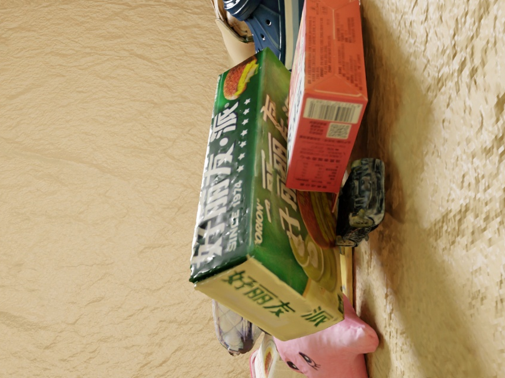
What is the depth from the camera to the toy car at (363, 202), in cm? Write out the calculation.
Opposite edges: (362, 158), (356, 246)
True span parallel to the image plane: about 6.7 cm
Span in the image = sqrt((362 - 356)^2 + (246 - 158)^2) = 88 px
Focal length: about 540 px
Depth = focal length * true span / span in the image = 540 * 6.7 / 88 = 41.1 cm
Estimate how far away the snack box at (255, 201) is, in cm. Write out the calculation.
Opposite edges: (256, 53), (288, 340)
True span parallel to the image plane: about 24.9 cm
Span in the image = sqrt((288 - 256)^2 + (340 - 53)^2) = 289 px
Depth = focal length * true span / span in the image = 540 * 24.9 / 289 = 46.5 cm
